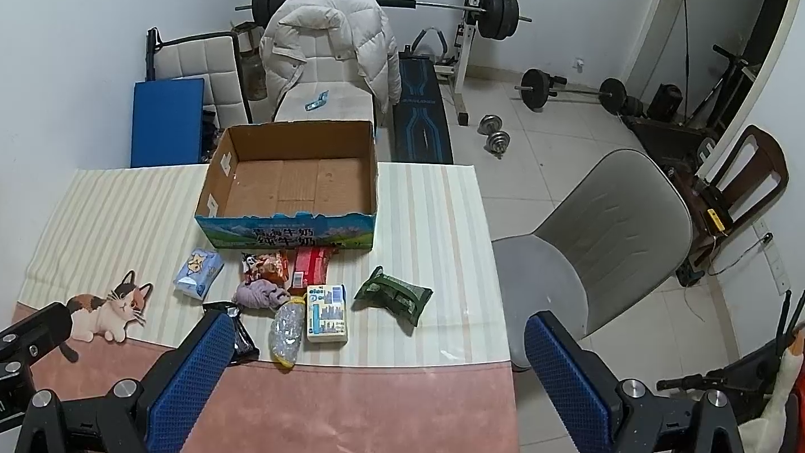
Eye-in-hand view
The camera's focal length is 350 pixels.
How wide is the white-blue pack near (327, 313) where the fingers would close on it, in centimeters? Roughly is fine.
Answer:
6cm
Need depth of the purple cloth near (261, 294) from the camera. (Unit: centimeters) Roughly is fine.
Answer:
53cm
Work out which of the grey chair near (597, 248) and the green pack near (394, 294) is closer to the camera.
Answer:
the green pack
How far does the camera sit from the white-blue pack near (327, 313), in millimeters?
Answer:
527mm
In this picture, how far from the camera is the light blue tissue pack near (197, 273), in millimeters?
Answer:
557mm
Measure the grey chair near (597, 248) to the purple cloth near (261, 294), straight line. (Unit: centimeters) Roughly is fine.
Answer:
84cm
